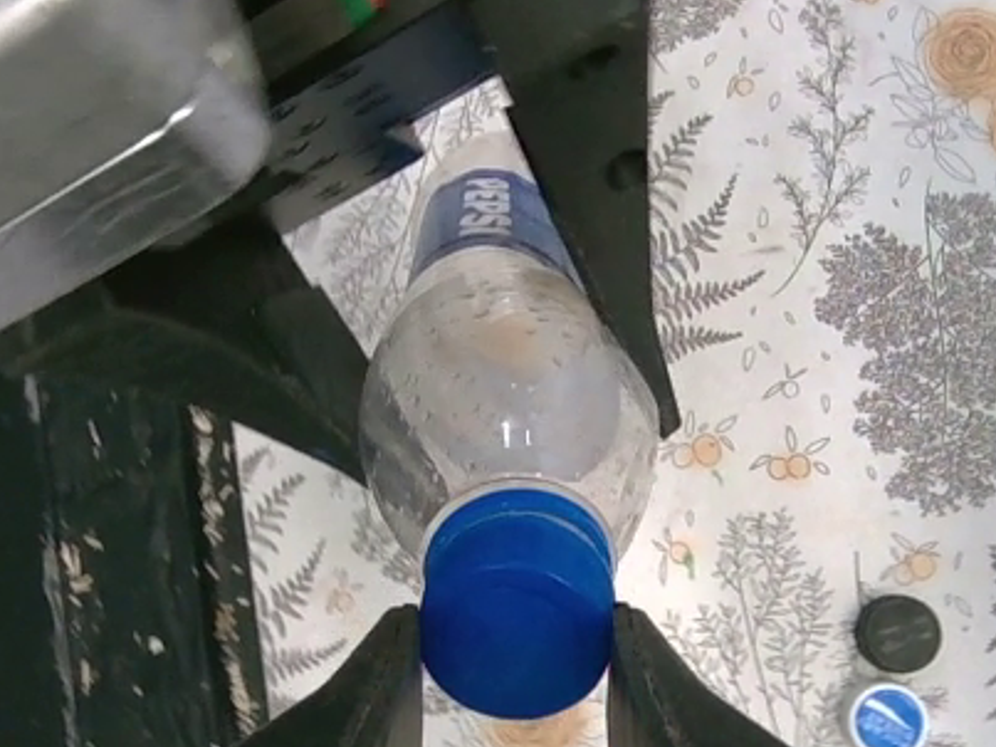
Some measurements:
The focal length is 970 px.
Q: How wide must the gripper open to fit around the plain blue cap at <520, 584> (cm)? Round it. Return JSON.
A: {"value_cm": 3}
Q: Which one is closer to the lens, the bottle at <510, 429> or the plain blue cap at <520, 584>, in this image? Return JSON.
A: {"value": "plain blue cap"}
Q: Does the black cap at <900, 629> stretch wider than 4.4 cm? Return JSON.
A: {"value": false}
